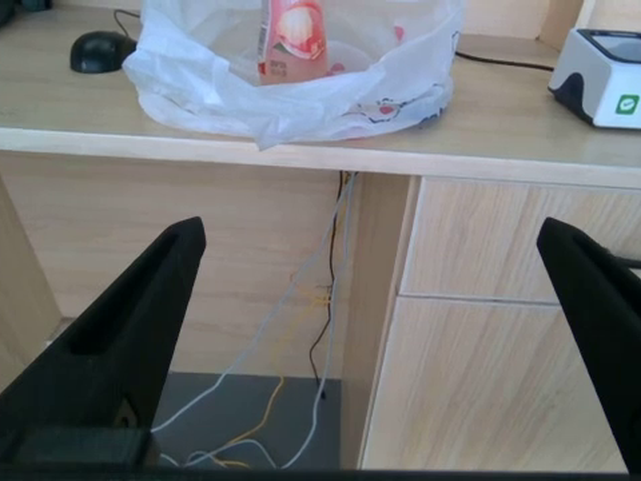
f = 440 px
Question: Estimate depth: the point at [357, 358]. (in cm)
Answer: ~71.0 cm

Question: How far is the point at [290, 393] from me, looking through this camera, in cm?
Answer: ~115.8 cm

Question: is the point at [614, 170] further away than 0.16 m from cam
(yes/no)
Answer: Yes

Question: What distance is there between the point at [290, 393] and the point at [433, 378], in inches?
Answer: ~28.8 in

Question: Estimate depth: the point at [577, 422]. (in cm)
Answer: ~54.8 cm

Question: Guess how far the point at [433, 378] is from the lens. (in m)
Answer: ~0.502 m

